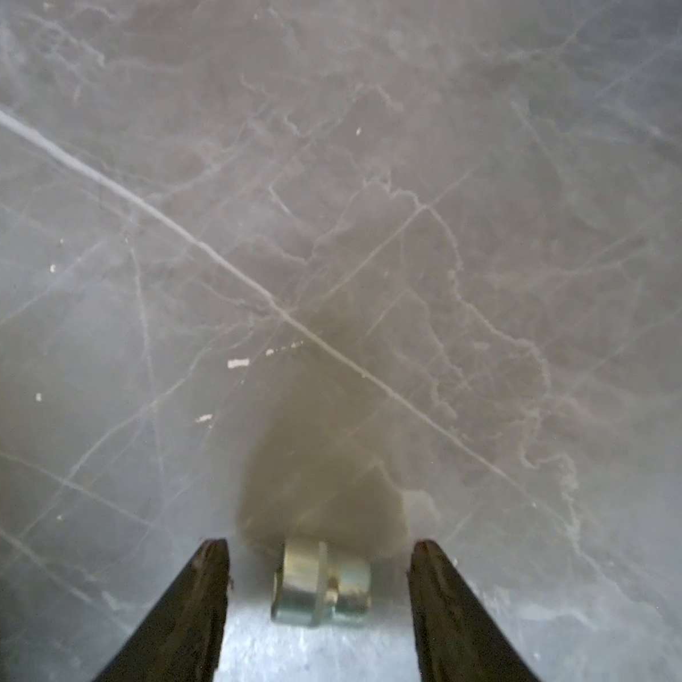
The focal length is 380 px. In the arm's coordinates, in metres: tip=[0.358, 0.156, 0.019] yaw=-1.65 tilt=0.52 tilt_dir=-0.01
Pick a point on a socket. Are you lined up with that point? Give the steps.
Socket: pixel (319, 584)
Spot straight below the gripper: (310, 538)
Offset right in the image ≈ 0.002 m
Offset up in the image ≈ -0.011 m
Image right, in the arm's axes = (cos(yaw), sin(yaw)) = (cos(-1.65), sin(-1.65)) = (-0.079, -0.997)
Image up, in the arm's axes = (-sin(yaw), cos(yaw)) = (0.997, -0.079)
Move = offset right * image right + offset up * image up = 0.002 * (-0.079, -0.997) + (-0.011) * (0.997, -0.079) = (-0.011, -0.001) m
Goal = tip + move = (0.358, 0.156) + (-0.011, -0.001) = (0.347, 0.155) m
Length of the move = sqrt((-0.011)^2 + (-0.001)^2) = 0.011 m
Lined up (within 0.02 m)? 0.011 < 0.02, so yes
